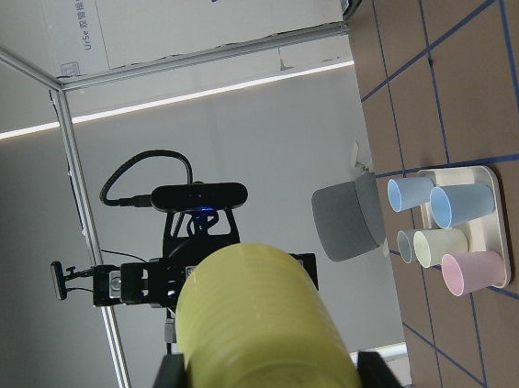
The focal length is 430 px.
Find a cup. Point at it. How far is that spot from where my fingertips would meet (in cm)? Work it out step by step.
Where the fingertips would meet: pixel (271, 373), depth: about 16.0 cm
Cup: pixel (469, 272), depth: about 73.1 cm
Ahead = object depth - fingertip depth = 73.1 - 16.0 = 57.1 cm
Right of the fingertips: about 38.3 cm
Down from the fingertips: about 3.3 cm
Total distance = sqrt(ahead^2 + right^2 + down^2) = sqrt(57.1^2 + 38.3^2 + 3.3^2) = 68.8 cm
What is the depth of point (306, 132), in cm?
238.7
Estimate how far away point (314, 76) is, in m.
2.361
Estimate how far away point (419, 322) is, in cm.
122.6
